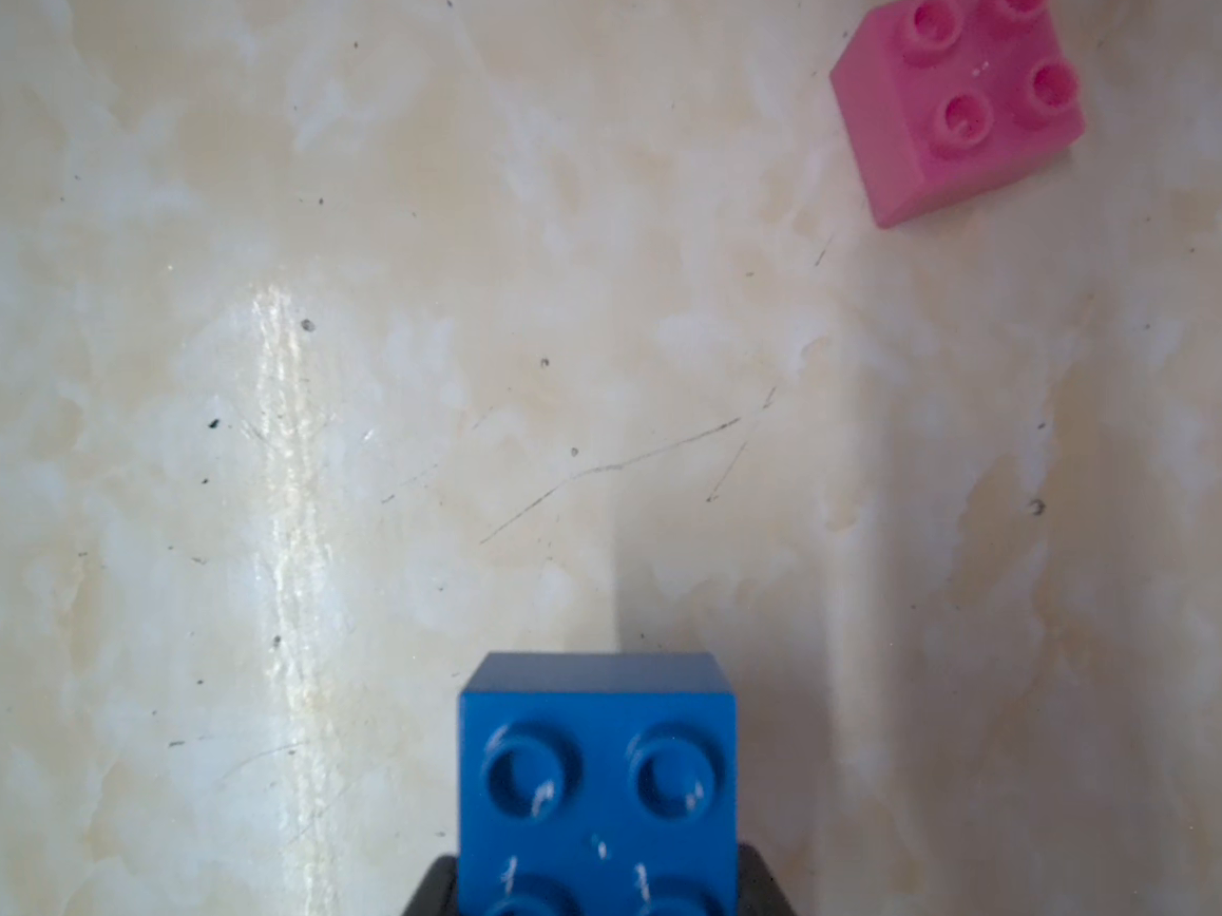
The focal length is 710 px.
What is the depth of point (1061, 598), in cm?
14.4
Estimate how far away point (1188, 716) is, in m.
0.144
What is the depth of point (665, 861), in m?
0.080
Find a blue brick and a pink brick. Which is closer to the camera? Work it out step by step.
Blue brick: at (598, 740), depth ≈ 8.1 cm
Pink brick: at (957, 89), depth ≈ 12.1 cm
Comparison: 8.1 < 12.1
Closer: blue brick
